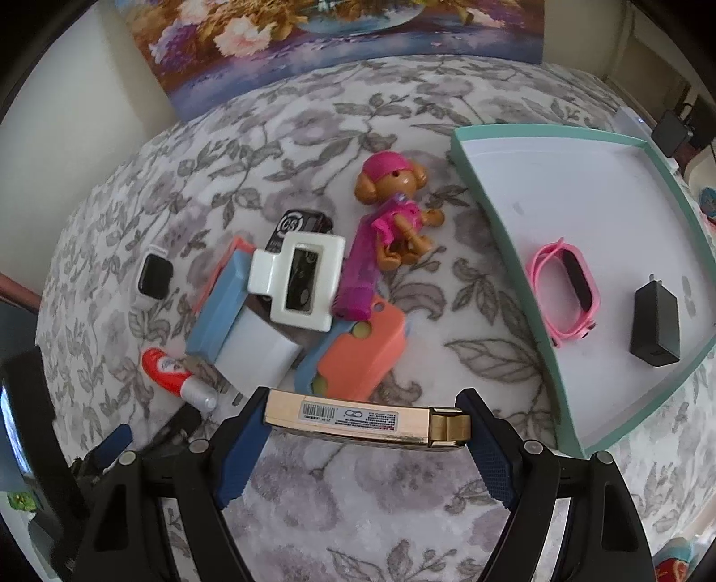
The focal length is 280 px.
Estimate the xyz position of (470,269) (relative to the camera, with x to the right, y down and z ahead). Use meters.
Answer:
(0.068, -0.029, 0.164)

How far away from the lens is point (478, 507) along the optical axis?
12.4cm

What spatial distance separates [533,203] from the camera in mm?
165

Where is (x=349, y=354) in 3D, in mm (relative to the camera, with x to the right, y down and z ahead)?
(-7, 20, 141)

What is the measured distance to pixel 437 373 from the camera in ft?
0.495

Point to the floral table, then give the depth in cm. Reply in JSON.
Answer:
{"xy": [403, 515], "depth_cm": 13.0}

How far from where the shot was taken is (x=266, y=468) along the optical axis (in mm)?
149

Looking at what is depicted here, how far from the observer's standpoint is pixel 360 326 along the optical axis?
0.481 feet

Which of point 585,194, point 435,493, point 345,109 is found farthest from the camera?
point 345,109

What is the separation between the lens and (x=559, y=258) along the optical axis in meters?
0.150

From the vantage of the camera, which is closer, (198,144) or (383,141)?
(383,141)

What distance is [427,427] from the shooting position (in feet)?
0.298

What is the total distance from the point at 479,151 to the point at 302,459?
0.257 m

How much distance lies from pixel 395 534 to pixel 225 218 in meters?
0.270

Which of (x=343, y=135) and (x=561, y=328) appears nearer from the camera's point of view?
(x=561, y=328)

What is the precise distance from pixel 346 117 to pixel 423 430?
0.889ft

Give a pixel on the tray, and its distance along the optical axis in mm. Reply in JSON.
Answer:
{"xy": [506, 233], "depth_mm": 134}

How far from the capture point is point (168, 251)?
0.210 meters

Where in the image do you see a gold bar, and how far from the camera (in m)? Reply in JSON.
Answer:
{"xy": [367, 419], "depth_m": 0.093}

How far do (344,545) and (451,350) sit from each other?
0.142 m
